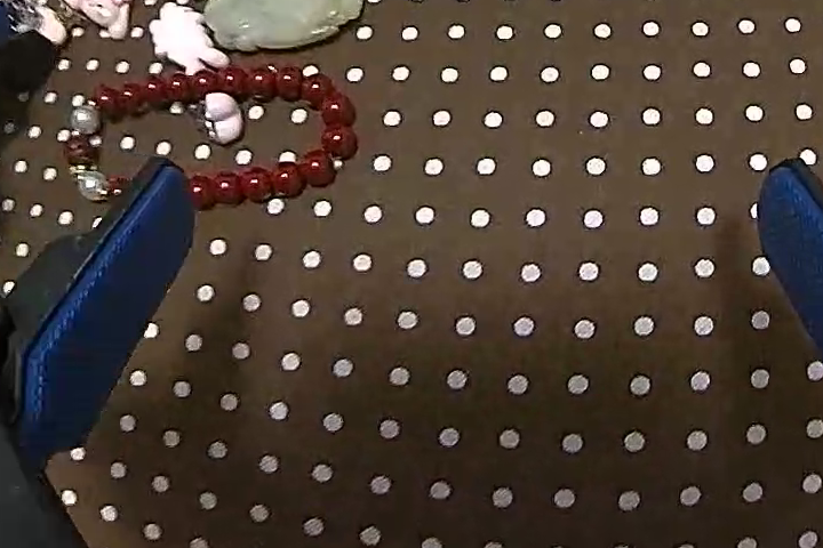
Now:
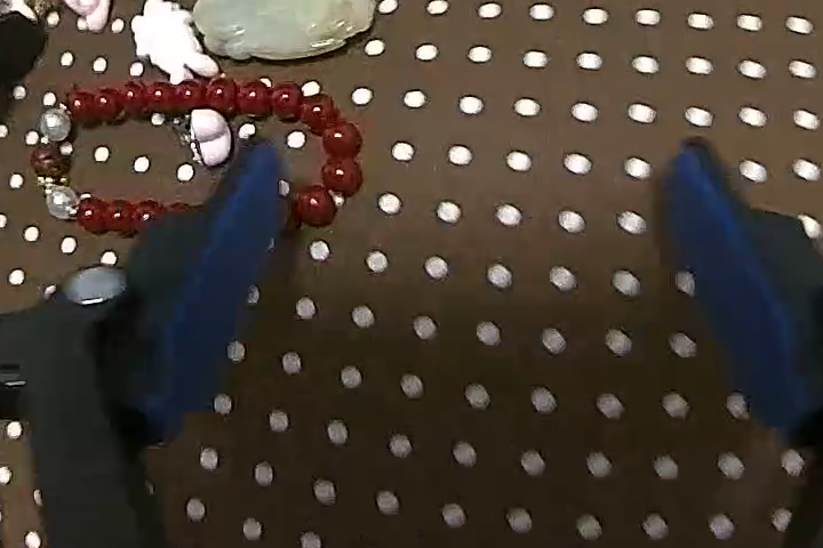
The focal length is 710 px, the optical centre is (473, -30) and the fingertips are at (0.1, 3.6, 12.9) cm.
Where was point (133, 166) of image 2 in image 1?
[155, 150]
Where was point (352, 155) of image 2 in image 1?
[348, 124]
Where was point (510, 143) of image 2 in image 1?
[487, 105]
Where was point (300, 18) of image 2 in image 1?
[297, 12]
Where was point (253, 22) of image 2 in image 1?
[256, 18]
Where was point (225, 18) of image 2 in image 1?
[232, 17]
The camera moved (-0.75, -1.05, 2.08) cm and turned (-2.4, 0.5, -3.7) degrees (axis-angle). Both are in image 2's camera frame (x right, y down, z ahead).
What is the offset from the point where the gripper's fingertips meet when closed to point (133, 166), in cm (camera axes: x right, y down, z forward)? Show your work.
Same point in image 1: (155, 150)
Lens distortion: large, but it has little effect on this depth
With the camera's turn undone = (155, 150) rotated by (2.4, -0.5, 3.7) degrees = (140, 98)
Shift in y = 98 - 166 = -68 px
Pixels from centre = 98 - (-30) = 128 px
Depth = (focal length * move down - pixels from centre * move ahead) / shift = (710 * (-1.05) - 128 * 2.08) / (-68) = (-745.5 - 266.24) / (-68) = -1011.74 / (-68) = 14.9 cm
Right of the camera ~ -8.1 cm
Down from the camera ~ 4.6 cm
Offset = (right, down, depth) - fingertips = (-8.1, 4.6, 14.9) - (0.1, 3.6, 12.9) = (-8.2, 1.0, 2.0) cm
If I closed now, would that point be between the fingertips? no
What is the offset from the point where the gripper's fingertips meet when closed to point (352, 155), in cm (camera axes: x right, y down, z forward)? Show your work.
Same point in image 1: (348, 124)
Lens distortion: small
With the camera's turn undone = (348, 124) rotated by (2.4, -0.5, 3.7) degrees = (334, 85)
Shift in y = 85 - 155 = -70 px
Pixels from centre = 85 - (-30) = 115 px
Depth = (focal length * move down - pixels from centre * move ahead) / shift = (710 * (-1.05) - 115 * 2.08) / (-70) = (-745.5 - 239.2) / (-70) = -984.7 / (-70) = 14.1 cm
Right of the camera ~ -2.5 cm
Down from the camera ~ 3.8 cm
Offset = (right, down, depth) - fingertips = (-2.5, 3.8, 14.1) - (0.1, 3.6, 12.9) = (-2.6, 0.2, 1.2) cm
If I closed now, would that point be between the fingertips? maybe
